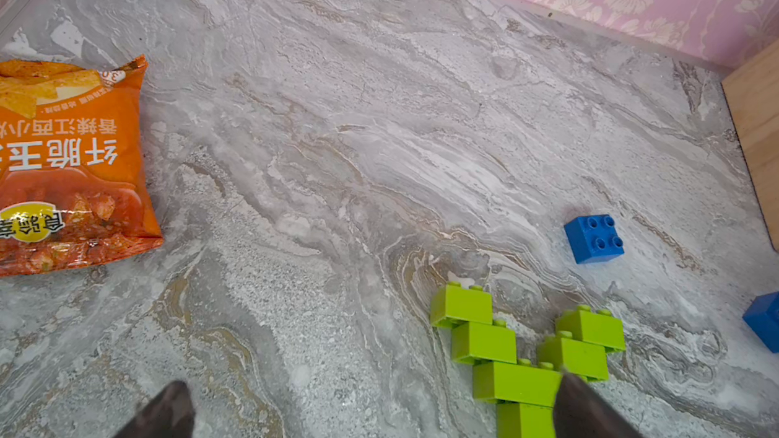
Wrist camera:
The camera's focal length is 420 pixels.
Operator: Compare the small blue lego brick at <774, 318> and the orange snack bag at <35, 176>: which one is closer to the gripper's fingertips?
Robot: the orange snack bag
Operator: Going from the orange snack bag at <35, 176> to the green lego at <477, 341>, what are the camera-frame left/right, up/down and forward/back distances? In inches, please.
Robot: right 10 inches / down 4 inches / forward 1 inch
